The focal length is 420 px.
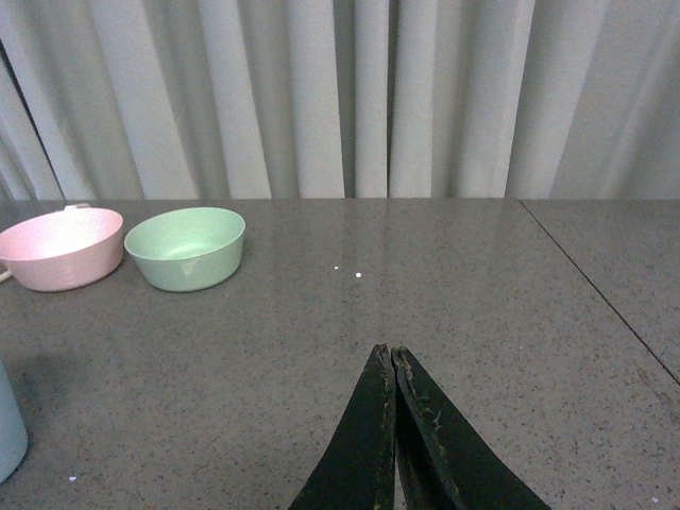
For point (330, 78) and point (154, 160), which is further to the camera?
point (154, 160)

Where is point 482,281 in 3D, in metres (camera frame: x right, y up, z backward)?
(0.144, -0.021, -0.429)

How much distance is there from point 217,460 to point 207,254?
19.2cm

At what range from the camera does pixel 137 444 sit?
273mm

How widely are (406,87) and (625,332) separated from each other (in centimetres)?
37.8

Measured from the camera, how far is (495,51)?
528 mm

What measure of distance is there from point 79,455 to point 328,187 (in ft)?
1.492

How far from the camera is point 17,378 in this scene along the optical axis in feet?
1.062

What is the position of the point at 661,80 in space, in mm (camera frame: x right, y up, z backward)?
(430, 242, -563)

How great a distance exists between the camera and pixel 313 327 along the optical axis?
370mm

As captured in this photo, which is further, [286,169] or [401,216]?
[286,169]

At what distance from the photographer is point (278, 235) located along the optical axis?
0.527 metres

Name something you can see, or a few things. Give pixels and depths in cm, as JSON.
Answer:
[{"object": "blue cups", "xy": [9, 438], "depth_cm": 24.2}]

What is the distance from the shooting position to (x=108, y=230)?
47.9 cm

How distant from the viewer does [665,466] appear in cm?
25.2

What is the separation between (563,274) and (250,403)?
339mm

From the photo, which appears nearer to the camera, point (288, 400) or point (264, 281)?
point (288, 400)

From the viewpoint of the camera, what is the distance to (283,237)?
521mm
